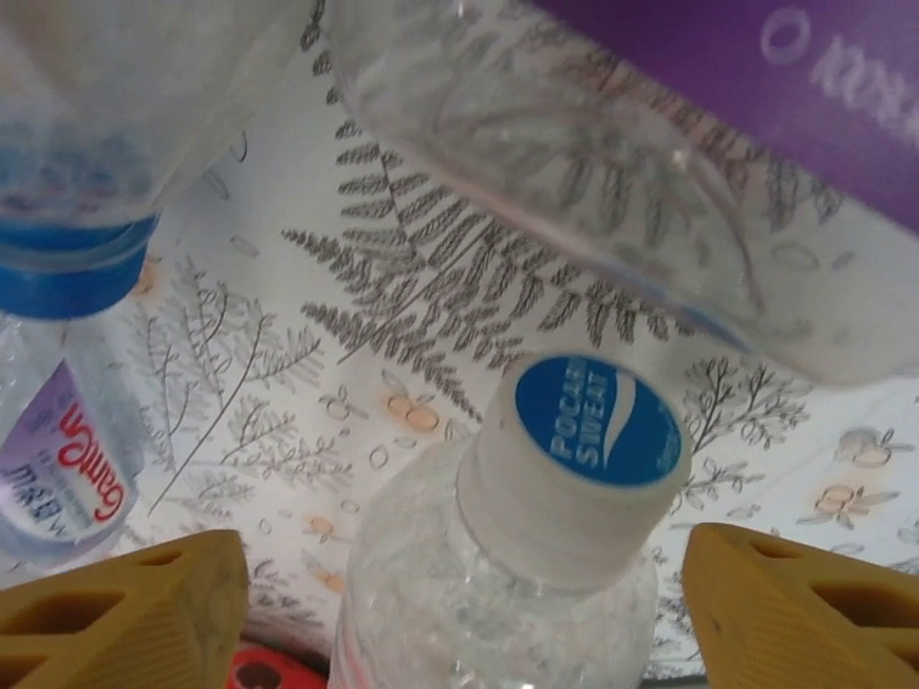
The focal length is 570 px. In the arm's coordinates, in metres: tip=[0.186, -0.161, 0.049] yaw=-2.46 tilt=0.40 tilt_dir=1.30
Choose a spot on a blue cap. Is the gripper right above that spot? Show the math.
Blue cap: pixel (62, 272)
Going straight down, the gripper lands at: (524, 391)
Error right in the image ≈ -0.068 m
Error up in the image ≈ 0.041 m
Image right, in the arm's axes = (cos(yaw), sin(yaw)) = (cos(-2.46), sin(-2.46)) = (-0.777, -0.630)
Image up, in the arm's axes = (-sin(yaw), cos(yaw)) = (0.630, -0.777)
Move = error right × image right + error up × image up = -0.068 × (-0.777, -0.630) + 0.041 × (0.630, -0.777) = (0.079, 0.011) m
Goal = tip + move = (0.186, -0.161) + (0.079, 0.011) = (0.265, -0.150) m
Length of the move = √(0.079² + 0.011²) = 0.080 m
Lined up (within 0.02 m)? 0.080 ≥ 0.02, so no
